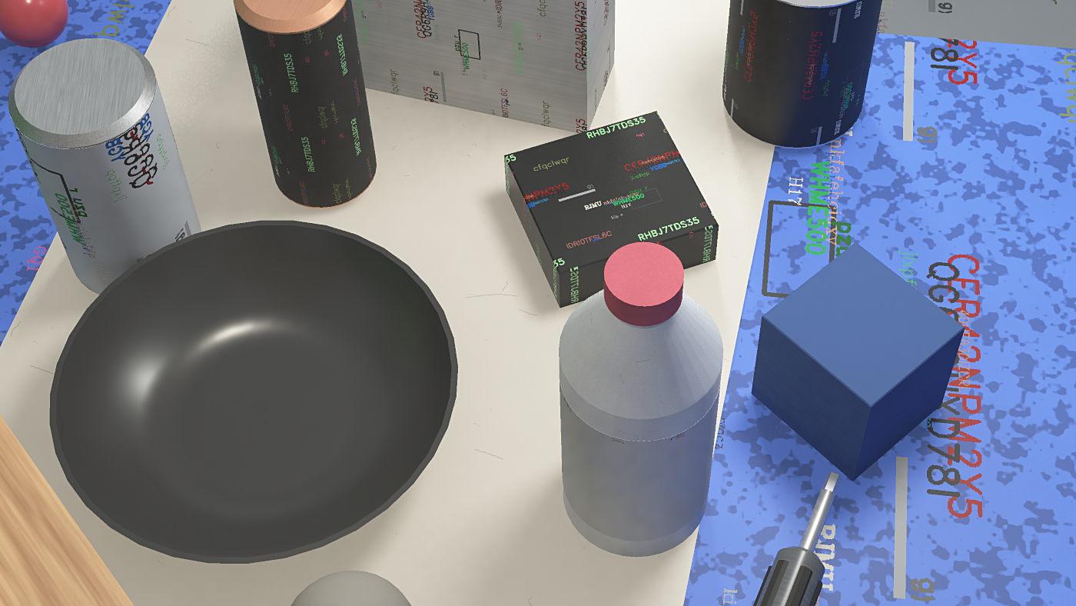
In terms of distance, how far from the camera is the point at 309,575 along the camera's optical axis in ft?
2.50

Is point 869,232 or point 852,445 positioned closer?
point 852,445

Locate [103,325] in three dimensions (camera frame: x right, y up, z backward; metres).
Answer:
(-0.203, -0.011, -0.808)

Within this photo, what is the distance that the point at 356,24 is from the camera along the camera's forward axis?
891 mm

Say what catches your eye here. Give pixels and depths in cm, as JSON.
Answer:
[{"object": "block", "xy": [855, 360], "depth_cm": 74.6}]

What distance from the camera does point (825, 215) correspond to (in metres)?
0.87

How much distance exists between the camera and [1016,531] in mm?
768

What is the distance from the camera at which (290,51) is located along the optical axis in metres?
0.79

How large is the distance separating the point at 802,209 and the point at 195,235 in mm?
302

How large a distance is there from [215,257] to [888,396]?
1.065 feet

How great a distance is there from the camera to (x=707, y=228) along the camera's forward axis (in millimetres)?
834

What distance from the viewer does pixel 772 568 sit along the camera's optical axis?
743 mm

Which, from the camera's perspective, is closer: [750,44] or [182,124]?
[750,44]

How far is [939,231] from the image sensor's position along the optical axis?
0.87 meters

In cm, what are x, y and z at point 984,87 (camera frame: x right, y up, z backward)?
(23.8, 11.5, -92.2)

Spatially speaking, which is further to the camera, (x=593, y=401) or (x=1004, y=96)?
(x=1004, y=96)

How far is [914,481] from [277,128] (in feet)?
1.13

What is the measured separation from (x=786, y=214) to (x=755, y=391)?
11.2 cm
